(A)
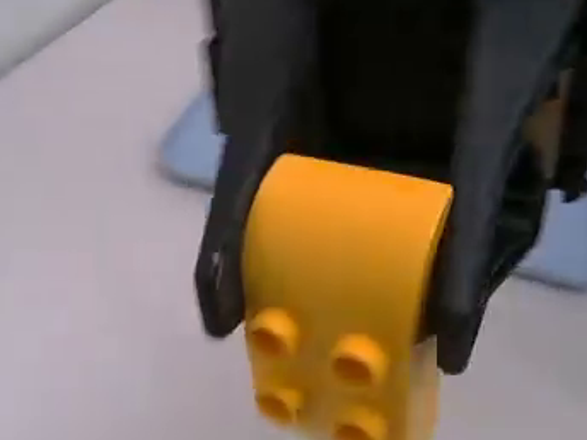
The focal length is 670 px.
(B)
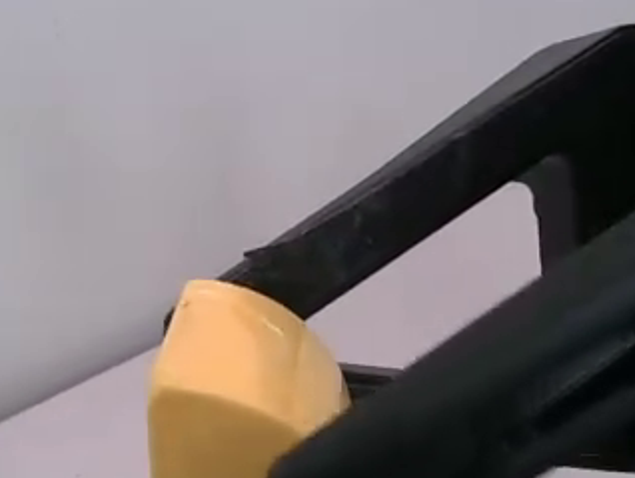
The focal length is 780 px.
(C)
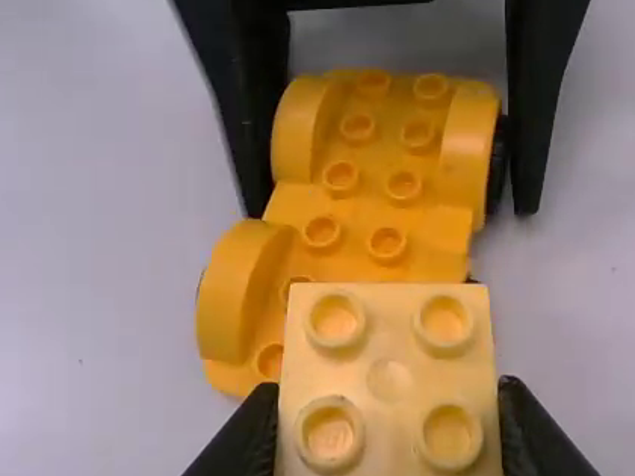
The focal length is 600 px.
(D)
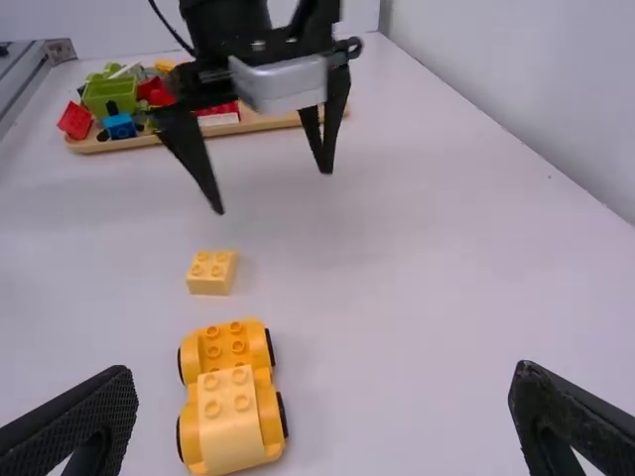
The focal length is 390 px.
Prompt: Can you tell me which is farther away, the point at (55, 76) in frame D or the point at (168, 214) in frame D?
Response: The point at (55, 76) in frame D

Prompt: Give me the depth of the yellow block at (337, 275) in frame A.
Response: Around 10.3 centimeters

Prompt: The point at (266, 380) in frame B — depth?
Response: Around 7.0 centimeters

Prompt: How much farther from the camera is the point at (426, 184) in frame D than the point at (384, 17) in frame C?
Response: 22.5 centimeters

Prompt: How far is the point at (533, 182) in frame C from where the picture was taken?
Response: Around 14.3 centimeters

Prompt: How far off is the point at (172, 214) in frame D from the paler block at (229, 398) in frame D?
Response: Around 24.0 centimeters

